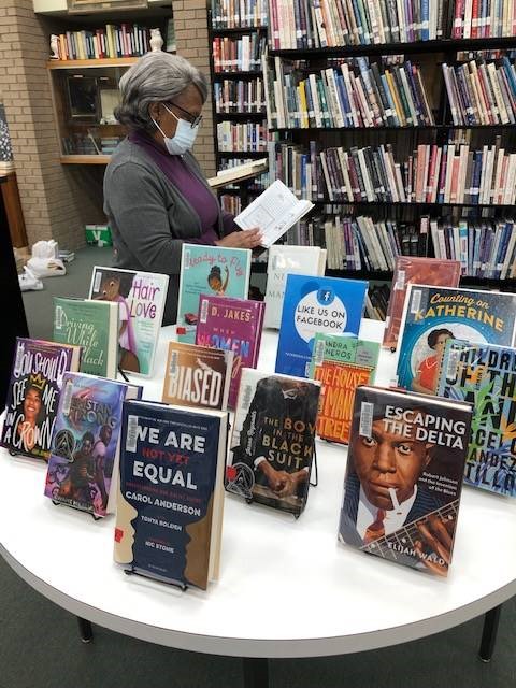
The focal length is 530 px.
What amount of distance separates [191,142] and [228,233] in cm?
39

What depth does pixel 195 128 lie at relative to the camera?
1.86 m

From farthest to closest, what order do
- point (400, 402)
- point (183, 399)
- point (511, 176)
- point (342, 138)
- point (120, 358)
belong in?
1. point (342, 138)
2. point (511, 176)
3. point (120, 358)
4. point (183, 399)
5. point (400, 402)

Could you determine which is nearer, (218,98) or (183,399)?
(183,399)

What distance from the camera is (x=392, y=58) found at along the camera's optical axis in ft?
9.81

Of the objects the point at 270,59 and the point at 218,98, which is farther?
the point at 218,98

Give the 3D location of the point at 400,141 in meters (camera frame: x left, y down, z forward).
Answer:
(-0.94, -1.33, 3.52)

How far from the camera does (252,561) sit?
83 cm

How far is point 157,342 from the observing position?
1339mm

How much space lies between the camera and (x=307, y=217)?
364cm

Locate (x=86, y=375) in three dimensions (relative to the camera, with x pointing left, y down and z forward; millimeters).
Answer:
(308, 57, 959)

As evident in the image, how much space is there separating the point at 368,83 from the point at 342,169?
0.49 metres

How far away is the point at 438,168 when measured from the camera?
308 cm

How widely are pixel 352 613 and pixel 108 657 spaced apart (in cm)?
113

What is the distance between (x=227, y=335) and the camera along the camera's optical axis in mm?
1219

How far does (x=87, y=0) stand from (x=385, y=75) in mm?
3580

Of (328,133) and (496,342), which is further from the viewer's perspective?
(328,133)

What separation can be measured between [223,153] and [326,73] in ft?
6.18

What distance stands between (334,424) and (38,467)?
1.98 ft

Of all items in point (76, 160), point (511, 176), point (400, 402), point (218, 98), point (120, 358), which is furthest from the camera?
point (76, 160)

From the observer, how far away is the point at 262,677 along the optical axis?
813mm

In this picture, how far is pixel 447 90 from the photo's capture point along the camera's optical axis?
2928 millimetres

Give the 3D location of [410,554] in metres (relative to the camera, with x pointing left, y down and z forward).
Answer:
(-0.23, 0.32, 0.80)
